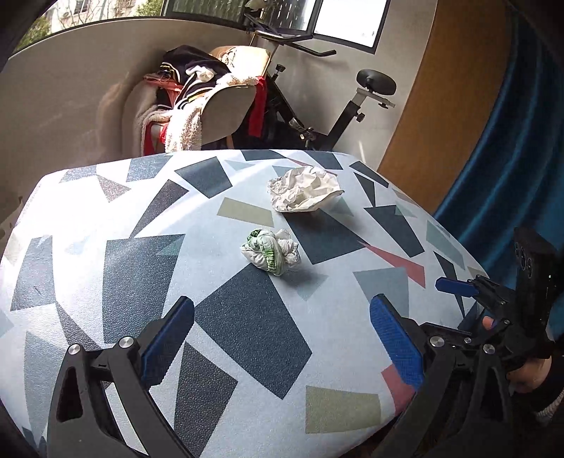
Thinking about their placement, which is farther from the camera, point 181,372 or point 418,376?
point 181,372

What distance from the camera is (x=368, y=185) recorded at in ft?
1.67

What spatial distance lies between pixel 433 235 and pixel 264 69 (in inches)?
38.83

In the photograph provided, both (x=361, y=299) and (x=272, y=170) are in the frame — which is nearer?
(x=361, y=299)

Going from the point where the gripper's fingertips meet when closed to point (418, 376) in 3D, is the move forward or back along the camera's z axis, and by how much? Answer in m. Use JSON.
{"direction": "back", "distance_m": 0.074}

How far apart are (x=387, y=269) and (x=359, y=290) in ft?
0.25

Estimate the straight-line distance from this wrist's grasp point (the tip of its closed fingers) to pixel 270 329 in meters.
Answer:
0.10

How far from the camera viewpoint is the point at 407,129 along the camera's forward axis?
1.923 feet

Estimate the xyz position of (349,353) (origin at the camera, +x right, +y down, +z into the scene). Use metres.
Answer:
(0.075, 0.130, 0.202)

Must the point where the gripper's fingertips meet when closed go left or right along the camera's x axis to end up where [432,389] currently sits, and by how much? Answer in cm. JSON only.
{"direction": "right", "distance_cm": 4.7}

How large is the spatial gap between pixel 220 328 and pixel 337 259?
0.604 feet

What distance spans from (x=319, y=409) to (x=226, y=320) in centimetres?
13.2

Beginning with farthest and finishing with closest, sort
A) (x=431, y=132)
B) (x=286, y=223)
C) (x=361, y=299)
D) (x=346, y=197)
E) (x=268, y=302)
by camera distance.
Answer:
(x=431, y=132) → (x=346, y=197) → (x=286, y=223) → (x=361, y=299) → (x=268, y=302)

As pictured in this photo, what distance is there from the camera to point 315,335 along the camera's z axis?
21.3 centimetres

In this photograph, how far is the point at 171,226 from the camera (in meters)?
0.28

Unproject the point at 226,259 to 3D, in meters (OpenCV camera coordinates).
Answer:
(-0.066, 0.031, 0.262)

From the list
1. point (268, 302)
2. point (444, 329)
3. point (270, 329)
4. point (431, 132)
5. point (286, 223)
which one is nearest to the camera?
point (444, 329)

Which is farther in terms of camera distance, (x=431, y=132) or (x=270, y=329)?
(x=431, y=132)

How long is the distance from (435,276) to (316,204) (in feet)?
0.85

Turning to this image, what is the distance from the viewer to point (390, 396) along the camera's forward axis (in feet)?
0.54

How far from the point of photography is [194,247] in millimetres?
263

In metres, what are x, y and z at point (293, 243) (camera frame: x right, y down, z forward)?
(0.015, 0.011, 0.252)

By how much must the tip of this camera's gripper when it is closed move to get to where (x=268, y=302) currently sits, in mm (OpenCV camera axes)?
(-13, 41, 101)

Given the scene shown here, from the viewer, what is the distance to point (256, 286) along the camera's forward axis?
0.798 ft

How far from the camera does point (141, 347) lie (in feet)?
0.21

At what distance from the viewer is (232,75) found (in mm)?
718

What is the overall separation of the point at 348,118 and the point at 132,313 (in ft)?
3.68
